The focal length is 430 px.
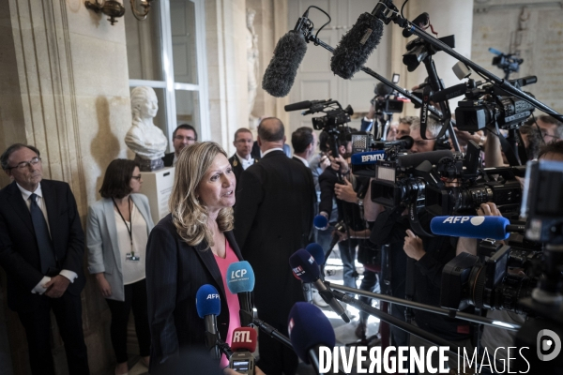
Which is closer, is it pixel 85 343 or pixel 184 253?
pixel 184 253

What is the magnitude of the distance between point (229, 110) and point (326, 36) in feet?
10.2

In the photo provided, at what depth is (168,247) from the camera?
5.15ft

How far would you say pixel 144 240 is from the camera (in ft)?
9.97

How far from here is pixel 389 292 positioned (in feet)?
8.88

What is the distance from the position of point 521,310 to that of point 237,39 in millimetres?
5332

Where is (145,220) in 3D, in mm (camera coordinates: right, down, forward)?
(-955, 235, 3059)

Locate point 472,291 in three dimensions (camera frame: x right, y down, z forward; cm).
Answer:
(51, 28, 116)

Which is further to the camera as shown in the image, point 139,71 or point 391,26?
point 391,26

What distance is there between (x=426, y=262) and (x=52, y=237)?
7.14 ft

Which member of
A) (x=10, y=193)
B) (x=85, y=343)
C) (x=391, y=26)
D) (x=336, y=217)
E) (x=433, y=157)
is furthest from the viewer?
(x=391, y=26)

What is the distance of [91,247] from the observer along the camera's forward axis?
9.57 ft

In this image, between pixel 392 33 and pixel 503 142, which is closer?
pixel 503 142

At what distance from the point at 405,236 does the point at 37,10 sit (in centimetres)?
253

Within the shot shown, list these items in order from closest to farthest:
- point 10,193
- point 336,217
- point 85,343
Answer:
point 10,193, point 85,343, point 336,217

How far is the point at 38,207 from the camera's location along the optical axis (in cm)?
263

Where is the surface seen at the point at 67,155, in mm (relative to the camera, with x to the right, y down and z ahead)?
(-1413, -213, 2863)

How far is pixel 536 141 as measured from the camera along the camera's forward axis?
2924 mm

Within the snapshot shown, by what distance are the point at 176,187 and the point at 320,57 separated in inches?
257

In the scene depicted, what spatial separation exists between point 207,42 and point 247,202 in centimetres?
320

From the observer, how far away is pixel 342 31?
7559 mm

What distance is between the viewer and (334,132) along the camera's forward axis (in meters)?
3.19

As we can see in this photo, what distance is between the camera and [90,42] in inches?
118
